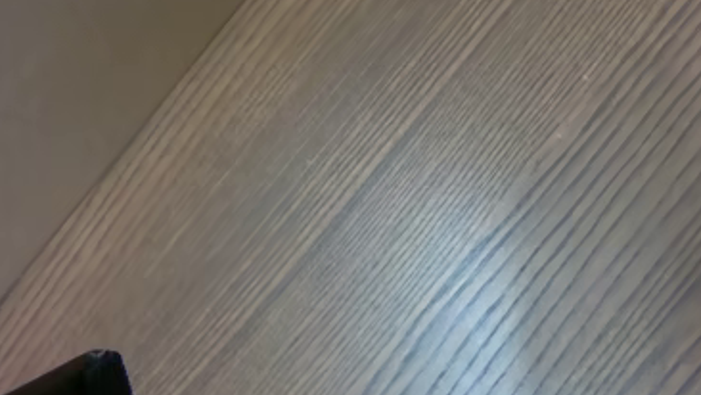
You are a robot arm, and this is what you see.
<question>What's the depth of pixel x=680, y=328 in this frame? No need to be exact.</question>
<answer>34 cm</answer>
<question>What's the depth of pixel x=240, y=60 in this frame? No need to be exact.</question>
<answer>47 cm</answer>
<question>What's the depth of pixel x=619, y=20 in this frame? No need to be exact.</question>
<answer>38 cm</answer>
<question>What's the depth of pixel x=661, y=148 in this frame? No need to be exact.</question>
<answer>36 cm</answer>
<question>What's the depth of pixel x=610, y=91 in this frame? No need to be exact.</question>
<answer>38 cm</answer>
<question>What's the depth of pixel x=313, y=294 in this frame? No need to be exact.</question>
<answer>42 cm</answer>
